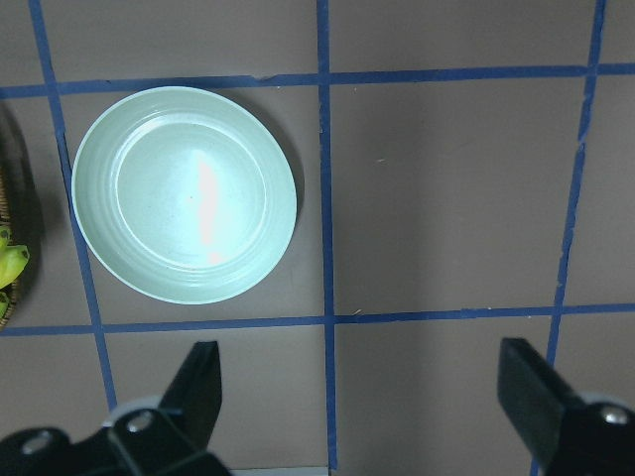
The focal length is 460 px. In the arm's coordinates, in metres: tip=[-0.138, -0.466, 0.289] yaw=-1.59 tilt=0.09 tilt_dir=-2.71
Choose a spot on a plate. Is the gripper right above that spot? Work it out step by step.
Plate: at (184, 188)
Spot straight below the gripper: (331, 188)
Offset right in the image: about -0.137 m
Offset up in the image: about 0.004 m
Image right, in the arm's axes = (cos(yaw), sin(yaw)) = (cos(-1.59), sin(-1.59)) = (-0.019, -1.000)
Image up, in the arm's axes = (-sin(yaw), cos(yaw)) = (1.000, -0.019)
Move = offset right * image right + offset up * image up = -0.137 * (-0.019, -1.000) + 0.004 * (1.000, -0.019) = (0.007, 0.137) m
New position = tip + move = (-0.138, -0.466) + (0.007, 0.137) = (-0.131, -0.329) m
Length of the move = sqrt(0.007^2 + 0.137^2) = 0.137 m
Lined up (within 0.02 m)? 0.137 >= 0.02, so no
